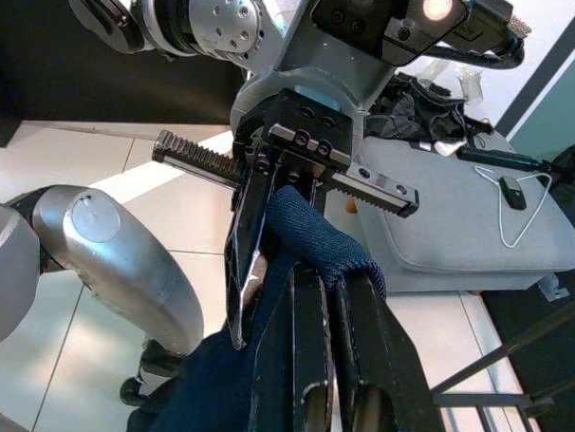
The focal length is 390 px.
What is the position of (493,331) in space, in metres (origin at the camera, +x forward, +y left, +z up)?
(1.121, -0.607, -0.340)

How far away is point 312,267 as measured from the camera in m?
0.084

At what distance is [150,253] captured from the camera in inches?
17.51

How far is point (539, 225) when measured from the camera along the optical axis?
94.9 centimetres

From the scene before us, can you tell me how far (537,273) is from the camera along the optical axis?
36.32 inches

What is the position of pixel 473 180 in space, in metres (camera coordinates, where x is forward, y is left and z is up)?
(1.002, -0.491, 0.093)

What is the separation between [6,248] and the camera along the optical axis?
298 millimetres

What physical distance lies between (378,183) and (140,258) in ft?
1.103

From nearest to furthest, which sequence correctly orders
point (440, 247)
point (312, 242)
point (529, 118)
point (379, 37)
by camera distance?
point (312, 242)
point (379, 37)
point (440, 247)
point (529, 118)

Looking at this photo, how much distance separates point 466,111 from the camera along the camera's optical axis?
1173 millimetres

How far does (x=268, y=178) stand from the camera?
149mm

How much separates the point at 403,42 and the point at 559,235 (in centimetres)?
102.2

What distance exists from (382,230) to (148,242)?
2.070 feet

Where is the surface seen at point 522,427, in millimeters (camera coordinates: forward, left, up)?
(935, -573, -517)

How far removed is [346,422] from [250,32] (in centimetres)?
23.0

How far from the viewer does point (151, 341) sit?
604mm

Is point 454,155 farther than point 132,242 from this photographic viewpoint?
Yes

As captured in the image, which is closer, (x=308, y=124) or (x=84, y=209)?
(x=308, y=124)

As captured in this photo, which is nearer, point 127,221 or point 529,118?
point 127,221

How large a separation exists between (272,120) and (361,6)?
54 mm

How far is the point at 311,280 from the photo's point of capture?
0.263 feet

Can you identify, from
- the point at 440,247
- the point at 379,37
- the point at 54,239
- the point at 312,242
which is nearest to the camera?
the point at 312,242

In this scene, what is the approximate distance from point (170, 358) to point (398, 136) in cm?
78.5
